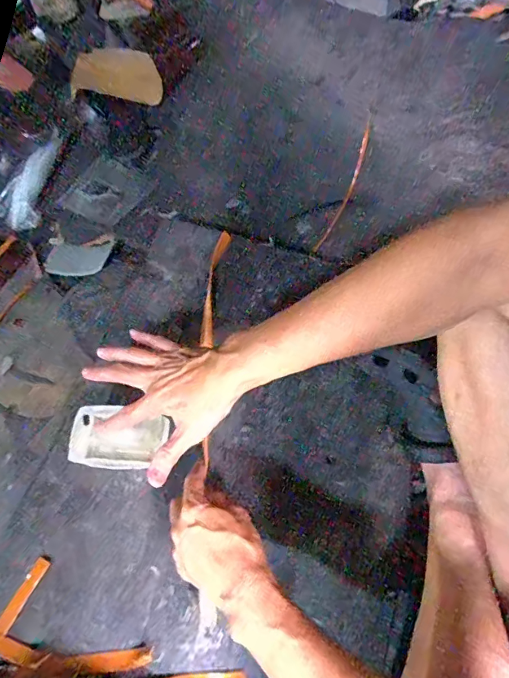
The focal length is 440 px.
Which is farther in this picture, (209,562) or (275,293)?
(275,293)

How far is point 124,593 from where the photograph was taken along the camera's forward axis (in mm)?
466

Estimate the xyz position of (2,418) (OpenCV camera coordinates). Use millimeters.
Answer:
(-330, 105, 570)

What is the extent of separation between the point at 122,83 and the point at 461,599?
84.4 cm

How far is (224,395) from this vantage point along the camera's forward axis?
403mm

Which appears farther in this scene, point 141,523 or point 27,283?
point 27,283

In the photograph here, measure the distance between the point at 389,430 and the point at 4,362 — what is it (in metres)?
0.524

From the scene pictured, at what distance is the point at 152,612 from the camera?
0.463 metres

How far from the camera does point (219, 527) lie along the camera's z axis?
398mm

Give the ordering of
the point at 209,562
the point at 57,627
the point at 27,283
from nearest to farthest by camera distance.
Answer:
the point at 209,562 → the point at 57,627 → the point at 27,283

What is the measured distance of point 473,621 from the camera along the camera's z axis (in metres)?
0.380

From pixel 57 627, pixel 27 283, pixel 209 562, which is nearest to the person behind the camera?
pixel 209 562

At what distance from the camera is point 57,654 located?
44.5 centimetres

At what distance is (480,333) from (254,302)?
272 millimetres

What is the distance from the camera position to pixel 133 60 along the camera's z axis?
73.0 centimetres

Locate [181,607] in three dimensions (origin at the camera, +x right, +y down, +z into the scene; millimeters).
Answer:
(-79, 289, 468)

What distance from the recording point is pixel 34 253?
2.210ft

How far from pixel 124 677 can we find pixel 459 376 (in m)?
0.442

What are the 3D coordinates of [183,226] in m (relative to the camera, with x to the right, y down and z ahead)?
(-0.101, -0.161, 0.620)

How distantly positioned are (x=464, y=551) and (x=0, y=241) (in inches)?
29.30

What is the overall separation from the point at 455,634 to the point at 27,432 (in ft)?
1.662

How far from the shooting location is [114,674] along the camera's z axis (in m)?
0.433

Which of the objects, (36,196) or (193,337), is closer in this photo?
(193,337)
